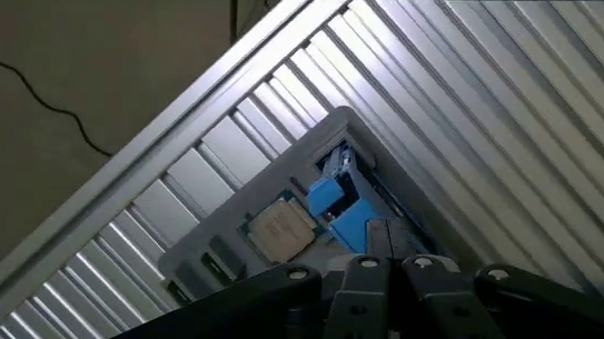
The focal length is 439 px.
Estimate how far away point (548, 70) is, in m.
0.345
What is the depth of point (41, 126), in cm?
123.0
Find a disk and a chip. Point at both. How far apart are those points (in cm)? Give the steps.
Disk: pixel (352, 224), depth ≈ 19.0 cm
Chip: pixel (281, 230), depth ≈ 33.6 cm
Offset in the image plane ≈ 6.9 cm
Depth offset = 33.6 − 19.0 = 14.6 cm
Straight-line distance = √(offset in the image plane² + depth offset²) = √(6.9² + 14.6²) = 16.1 cm
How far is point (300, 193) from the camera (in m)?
0.337
